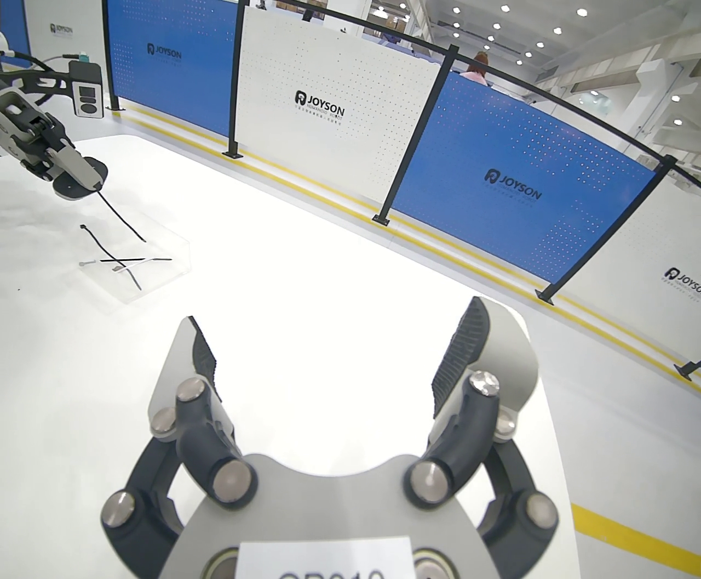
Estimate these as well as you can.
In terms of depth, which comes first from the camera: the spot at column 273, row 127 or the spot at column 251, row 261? the spot at column 251, row 261
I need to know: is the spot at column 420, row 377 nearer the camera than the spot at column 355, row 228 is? yes
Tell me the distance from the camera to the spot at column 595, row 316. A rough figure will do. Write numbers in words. two hundred three centimetres
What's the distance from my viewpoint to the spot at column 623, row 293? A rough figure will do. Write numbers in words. one hundred eighty-eight centimetres
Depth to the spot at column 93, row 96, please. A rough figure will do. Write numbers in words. thirty centimetres
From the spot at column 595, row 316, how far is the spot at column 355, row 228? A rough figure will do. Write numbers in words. two hundred three centimetres
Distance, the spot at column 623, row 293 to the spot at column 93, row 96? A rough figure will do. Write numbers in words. two hundred eighty-eight centimetres
